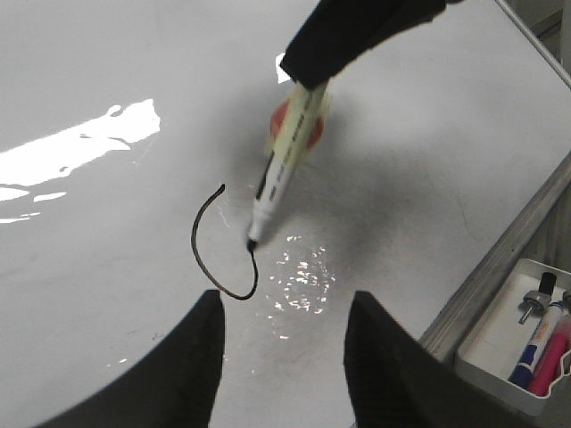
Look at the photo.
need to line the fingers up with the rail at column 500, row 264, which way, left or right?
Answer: Right.
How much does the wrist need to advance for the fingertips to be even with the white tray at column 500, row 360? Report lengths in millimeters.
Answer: 270 millimeters forward.
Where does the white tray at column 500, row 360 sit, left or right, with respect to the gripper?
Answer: Right, no doubt.
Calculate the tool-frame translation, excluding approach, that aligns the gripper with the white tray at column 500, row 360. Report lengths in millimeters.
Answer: Shift 225 millimeters right and 248 millimeters down.
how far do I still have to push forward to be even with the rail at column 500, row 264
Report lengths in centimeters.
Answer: 20.3 centimeters forward.
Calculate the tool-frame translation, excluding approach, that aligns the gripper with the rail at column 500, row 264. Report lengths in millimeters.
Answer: It's 169 millimeters right and 98 millimeters down.
